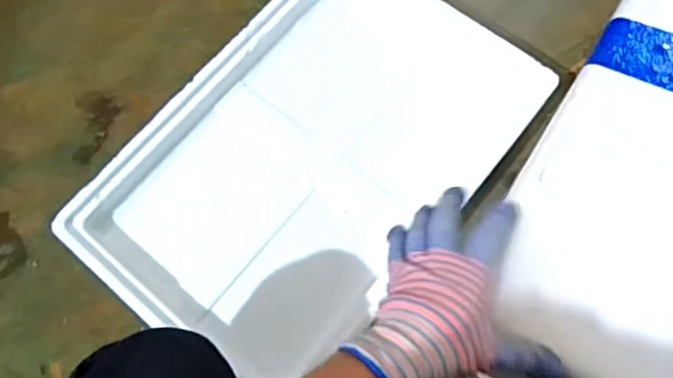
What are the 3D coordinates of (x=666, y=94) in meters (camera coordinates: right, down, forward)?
(0.259, -0.076, 0.474)

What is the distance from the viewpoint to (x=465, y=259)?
17.03 inches

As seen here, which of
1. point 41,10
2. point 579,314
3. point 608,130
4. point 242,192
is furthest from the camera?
point 41,10

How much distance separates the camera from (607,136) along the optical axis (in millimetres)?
472

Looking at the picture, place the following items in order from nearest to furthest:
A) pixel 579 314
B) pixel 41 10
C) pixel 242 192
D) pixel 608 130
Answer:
pixel 579 314, pixel 608 130, pixel 242 192, pixel 41 10

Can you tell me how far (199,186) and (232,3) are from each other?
28.7 centimetres

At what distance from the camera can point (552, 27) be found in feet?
2.673

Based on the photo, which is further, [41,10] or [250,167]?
[41,10]

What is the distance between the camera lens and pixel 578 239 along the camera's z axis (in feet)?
1.452

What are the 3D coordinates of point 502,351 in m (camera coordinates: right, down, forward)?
(0.111, 0.110, 0.409)

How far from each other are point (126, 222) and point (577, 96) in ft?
1.685

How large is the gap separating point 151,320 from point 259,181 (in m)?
0.209

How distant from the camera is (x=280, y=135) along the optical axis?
75.4 centimetres

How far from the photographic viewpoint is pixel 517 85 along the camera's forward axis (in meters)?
0.730

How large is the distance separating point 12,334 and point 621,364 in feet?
2.138

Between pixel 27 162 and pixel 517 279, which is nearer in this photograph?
pixel 517 279

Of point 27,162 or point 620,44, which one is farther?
point 27,162

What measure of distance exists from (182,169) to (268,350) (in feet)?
0.801

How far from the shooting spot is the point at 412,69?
77.0 centimetres

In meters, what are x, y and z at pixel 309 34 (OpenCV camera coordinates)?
(-0.038, -0.209, 0.790)

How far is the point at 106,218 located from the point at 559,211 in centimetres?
50.7

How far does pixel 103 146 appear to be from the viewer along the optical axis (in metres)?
0.773

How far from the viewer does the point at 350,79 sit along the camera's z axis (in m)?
0.775
